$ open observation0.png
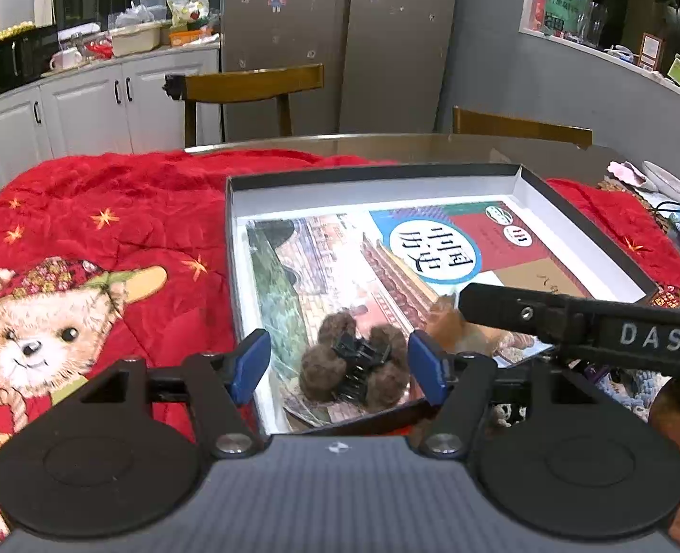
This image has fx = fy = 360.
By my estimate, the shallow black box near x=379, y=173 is 13 in from the camera.
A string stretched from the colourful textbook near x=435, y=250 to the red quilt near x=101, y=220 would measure 12 in.
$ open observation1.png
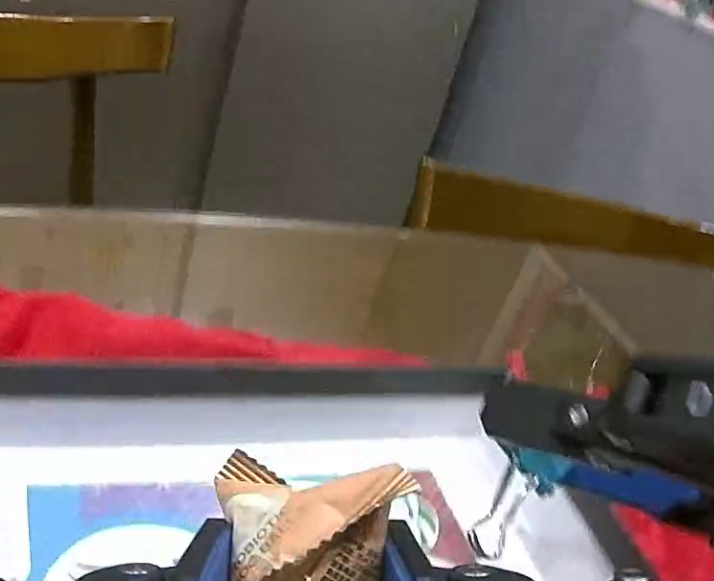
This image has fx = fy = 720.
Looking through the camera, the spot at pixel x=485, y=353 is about 17 in away.
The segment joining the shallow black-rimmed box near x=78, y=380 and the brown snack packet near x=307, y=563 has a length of 6 in.
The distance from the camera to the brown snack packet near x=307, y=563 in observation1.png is 5 in.
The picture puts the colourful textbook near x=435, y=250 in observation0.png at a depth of 11 in.
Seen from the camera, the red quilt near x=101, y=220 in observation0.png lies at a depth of 11 in.
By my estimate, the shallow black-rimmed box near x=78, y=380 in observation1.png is 9 in from the camera.
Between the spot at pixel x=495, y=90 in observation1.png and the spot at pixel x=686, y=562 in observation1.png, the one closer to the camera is the spot at pixel x=686, y=562 in observation1.png.
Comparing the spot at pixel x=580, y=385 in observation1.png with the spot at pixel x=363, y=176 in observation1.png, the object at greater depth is the spot at pixel x=363, y=176 in observation1.png.
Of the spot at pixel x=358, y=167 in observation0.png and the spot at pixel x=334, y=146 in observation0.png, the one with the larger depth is the spot at pixel x=334, y=146 in observation0.png.
